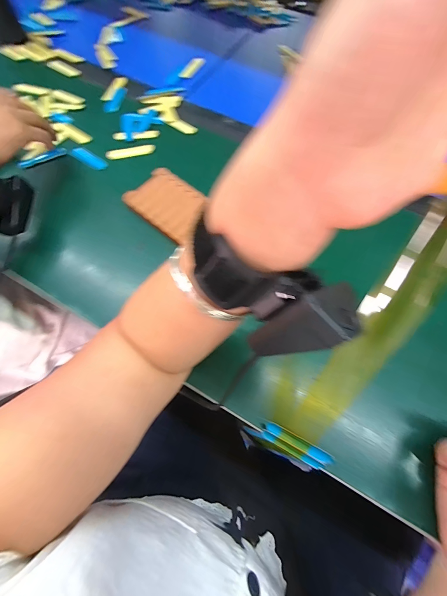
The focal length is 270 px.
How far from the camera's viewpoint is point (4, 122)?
0.978 feet

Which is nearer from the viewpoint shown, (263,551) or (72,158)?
(263,551)

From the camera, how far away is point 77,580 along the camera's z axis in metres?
0.138

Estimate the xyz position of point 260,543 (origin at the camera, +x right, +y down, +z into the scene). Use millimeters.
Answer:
(47, 316, 346)

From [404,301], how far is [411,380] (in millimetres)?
477

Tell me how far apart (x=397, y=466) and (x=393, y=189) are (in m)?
0.318

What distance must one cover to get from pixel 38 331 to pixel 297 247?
55.2 cm

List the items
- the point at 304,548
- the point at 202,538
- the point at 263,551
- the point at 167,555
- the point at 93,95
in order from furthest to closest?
the point at 93,95 > the point at 304,548 > the point at 263,551 > the point at 202,538 > the point at 167,555

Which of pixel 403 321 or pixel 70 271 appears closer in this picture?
pixel 403 321

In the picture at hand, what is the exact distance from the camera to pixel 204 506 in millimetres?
357

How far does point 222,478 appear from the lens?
460 mm

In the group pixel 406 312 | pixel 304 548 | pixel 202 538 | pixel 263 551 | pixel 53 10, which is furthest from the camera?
pixel 53 10

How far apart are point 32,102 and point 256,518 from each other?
2.332 ft

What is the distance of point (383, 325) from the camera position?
0.150 m

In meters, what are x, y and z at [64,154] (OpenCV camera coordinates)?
(-0.241, -0.219, 0.408)

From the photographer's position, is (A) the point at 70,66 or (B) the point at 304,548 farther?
(A) the point at 70,66

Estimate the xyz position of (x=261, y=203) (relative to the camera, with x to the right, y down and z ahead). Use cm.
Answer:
(1.6, -4.1, 11.5)

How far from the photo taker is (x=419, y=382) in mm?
503

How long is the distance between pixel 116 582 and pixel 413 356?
22.03 inches

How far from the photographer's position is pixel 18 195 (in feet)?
1.041

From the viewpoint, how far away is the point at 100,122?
43.1 cm

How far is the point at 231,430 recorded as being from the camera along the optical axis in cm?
49.1
